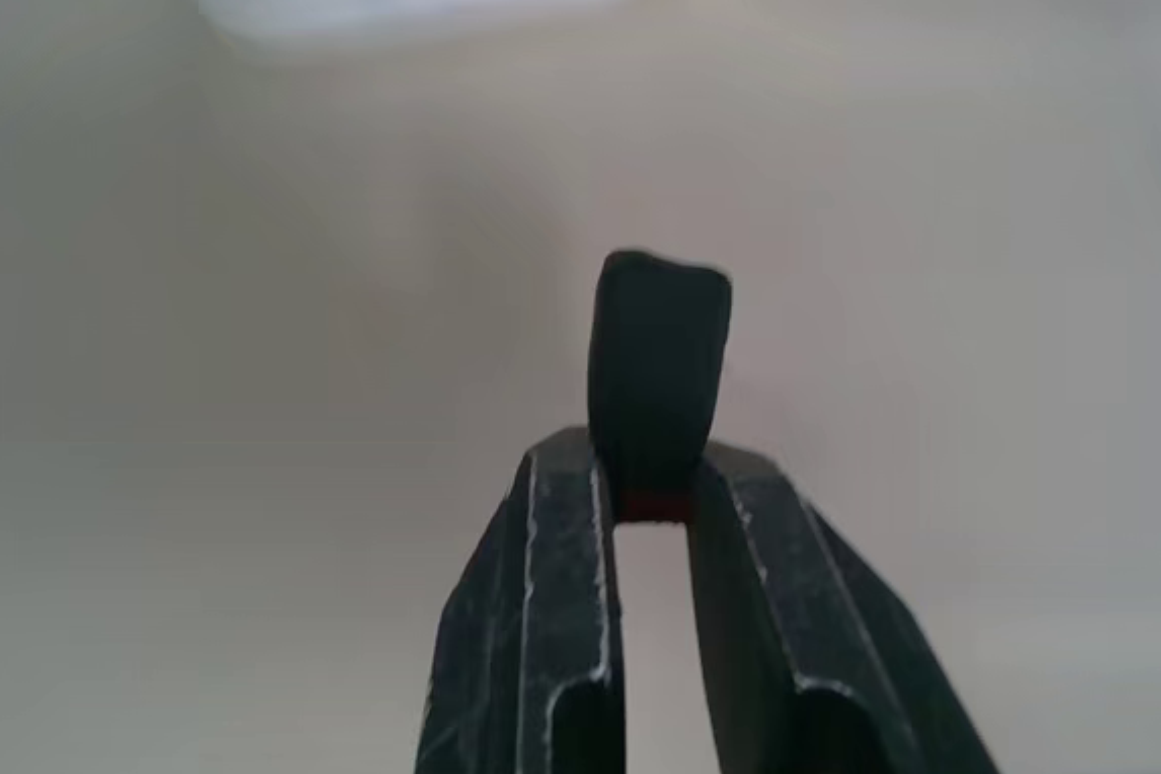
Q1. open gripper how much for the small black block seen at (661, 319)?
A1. 14 mm.

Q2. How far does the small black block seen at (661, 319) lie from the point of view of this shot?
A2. 88 mm.

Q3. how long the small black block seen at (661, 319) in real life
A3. 27 mm.

